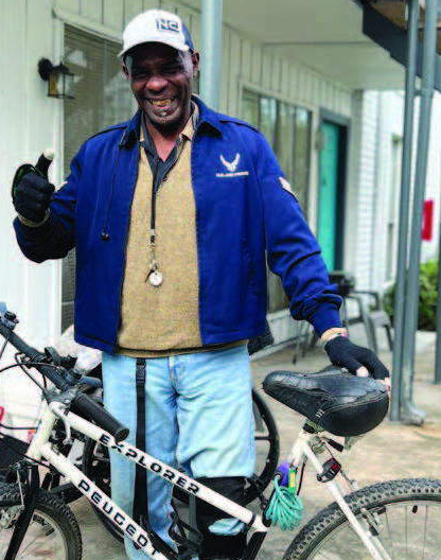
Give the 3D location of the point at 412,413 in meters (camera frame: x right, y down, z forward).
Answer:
(1.16, 0.80, 5.33)

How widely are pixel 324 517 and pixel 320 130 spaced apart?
7.16 m

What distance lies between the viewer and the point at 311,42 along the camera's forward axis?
719 centimetres

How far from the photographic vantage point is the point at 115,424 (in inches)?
77.8

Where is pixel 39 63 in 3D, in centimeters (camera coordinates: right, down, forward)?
(-93, -111, 446)

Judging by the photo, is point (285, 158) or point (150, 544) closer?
point (150, 544)

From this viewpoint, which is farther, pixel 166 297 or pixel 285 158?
pixel 285 158

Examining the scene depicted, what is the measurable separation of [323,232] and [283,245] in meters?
7.44

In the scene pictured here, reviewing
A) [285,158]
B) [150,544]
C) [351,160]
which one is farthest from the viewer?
[351,160]

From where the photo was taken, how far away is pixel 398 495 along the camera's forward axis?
82.6 inches

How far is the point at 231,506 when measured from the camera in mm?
2093

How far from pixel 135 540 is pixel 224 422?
36cm

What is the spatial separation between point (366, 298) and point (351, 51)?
3203mm

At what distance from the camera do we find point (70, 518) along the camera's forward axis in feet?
7.48

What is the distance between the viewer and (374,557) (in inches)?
83.4

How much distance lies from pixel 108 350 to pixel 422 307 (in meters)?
8.42

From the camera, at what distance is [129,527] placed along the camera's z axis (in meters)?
2.14

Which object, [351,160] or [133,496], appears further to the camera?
[351,160]

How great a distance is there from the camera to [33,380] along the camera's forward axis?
7.20 ft

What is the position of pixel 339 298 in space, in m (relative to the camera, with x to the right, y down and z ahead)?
(0.29, 0.05, 2.18)

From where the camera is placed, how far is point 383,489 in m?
2.12

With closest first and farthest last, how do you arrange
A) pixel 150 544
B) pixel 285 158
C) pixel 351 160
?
1. pixel 150 544
2. pixel 285 158
3. pixel 351 160

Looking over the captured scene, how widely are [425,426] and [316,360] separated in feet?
7.06
